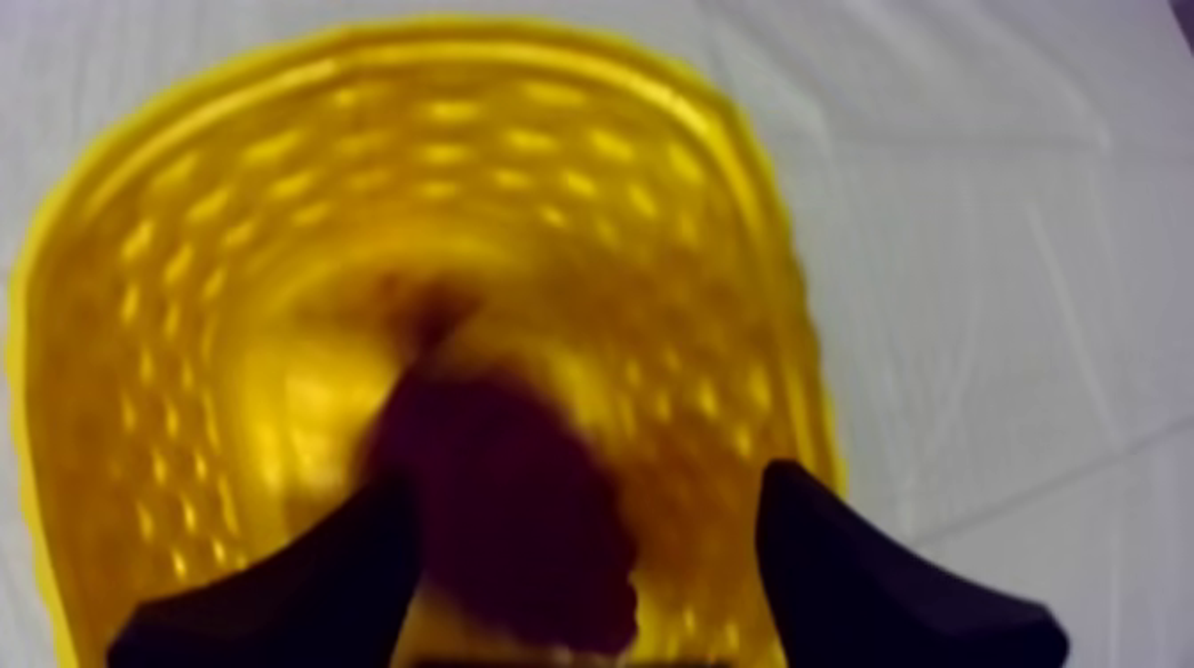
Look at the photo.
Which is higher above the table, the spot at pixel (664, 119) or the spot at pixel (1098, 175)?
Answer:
the spot at pixel (664, 119)
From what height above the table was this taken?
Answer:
23.6 centimeters
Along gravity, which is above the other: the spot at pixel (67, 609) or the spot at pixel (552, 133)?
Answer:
the spot at pixel (67, 609)
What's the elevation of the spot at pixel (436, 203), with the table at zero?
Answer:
1.8 centimeters
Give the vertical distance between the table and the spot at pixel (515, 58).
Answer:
9.1 centimeters
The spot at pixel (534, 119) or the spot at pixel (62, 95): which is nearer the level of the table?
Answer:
the spot at pixel (62, 95)
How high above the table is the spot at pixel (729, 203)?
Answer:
8.5 centimeters
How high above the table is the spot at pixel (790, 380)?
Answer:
8.5 centimeters
